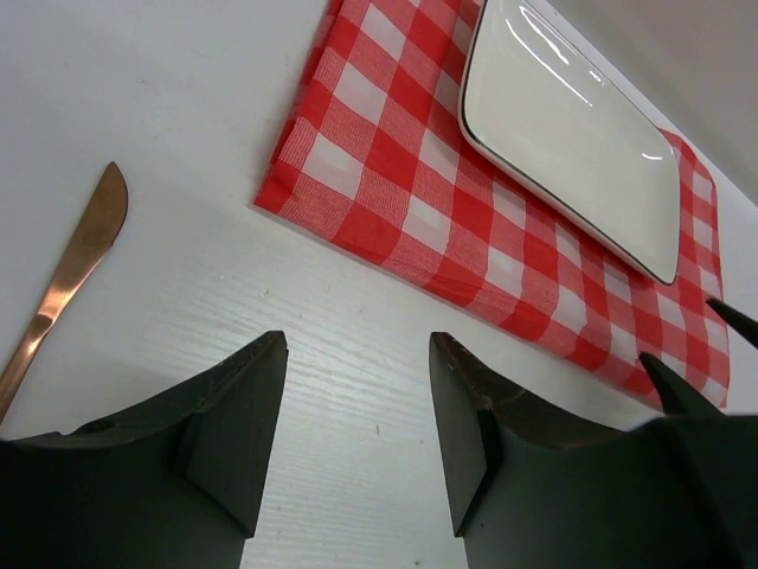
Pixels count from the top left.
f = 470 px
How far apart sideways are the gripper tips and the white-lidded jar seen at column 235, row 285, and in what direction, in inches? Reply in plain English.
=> I don't see a white-lidded jar.
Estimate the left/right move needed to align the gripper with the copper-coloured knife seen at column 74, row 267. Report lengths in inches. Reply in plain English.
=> 5 in left, roughly.
